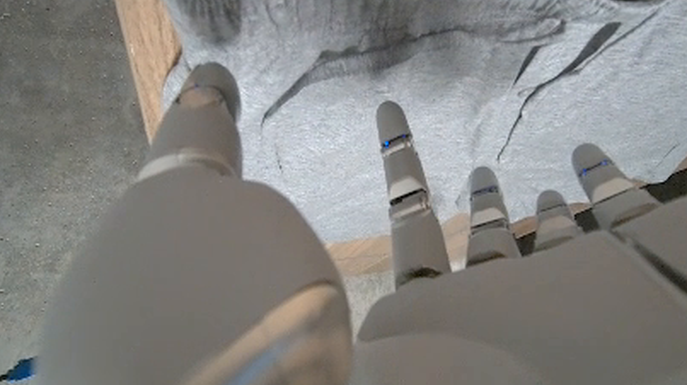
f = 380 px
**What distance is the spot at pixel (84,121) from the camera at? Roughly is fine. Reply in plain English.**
The spot at pixel (84,121) sits about 109 cm away.

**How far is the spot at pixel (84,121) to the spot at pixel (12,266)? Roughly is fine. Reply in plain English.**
The distance is about 37 cm.

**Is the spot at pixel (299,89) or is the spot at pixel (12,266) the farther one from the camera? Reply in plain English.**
My answer is the spot at pixel (12,266).

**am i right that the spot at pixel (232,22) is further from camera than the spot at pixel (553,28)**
No.

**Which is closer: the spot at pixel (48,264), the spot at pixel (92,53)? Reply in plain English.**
The spot at pixel (48,264) is in front.

